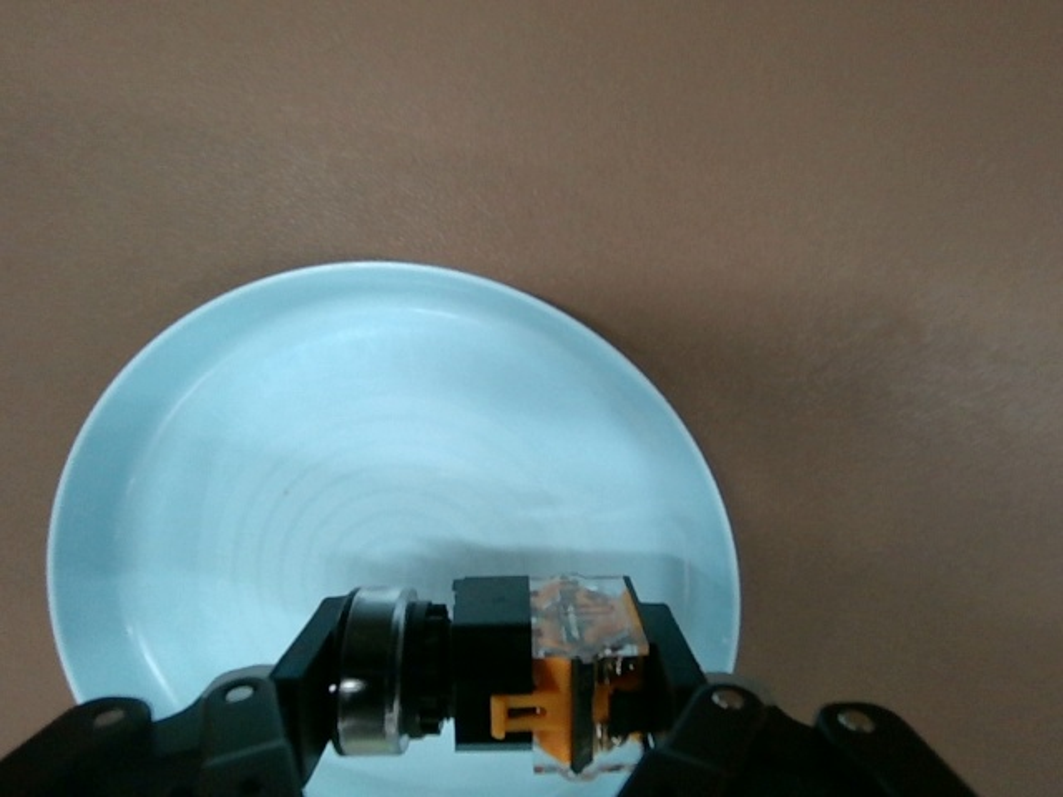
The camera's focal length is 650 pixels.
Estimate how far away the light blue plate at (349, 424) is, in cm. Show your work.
Actual size ~ 16.7 cm
Opposite edges: (55, 505), (699, 453)
Size in pixels = sqrt((699 - 55)**2 + (505 - 453)**2) = 646 px
Distance = focal length * actual size / size in pixels = 650 * 16.7 / 646 = 16.8 cm
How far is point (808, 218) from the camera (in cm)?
16.7
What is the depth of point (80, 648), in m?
0.177
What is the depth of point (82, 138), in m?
0.170
